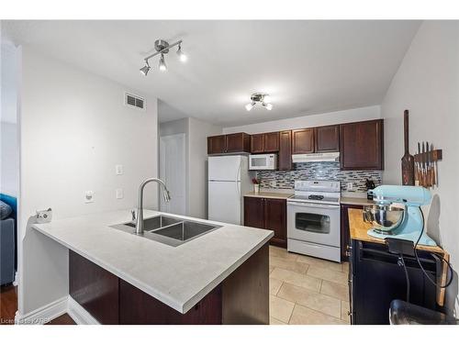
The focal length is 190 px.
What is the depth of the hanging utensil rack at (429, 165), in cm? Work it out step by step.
Edge pixels: (428, 142), (420, 186)
True size ~ 28.1 cm
Apparent size = sqrt((428 - 420)**2 + (186 - 142)**2) = 45 px
Distance from the camera = focal length * true size / apparent size = 190 * 28.1 / 45 = 118.6 cm
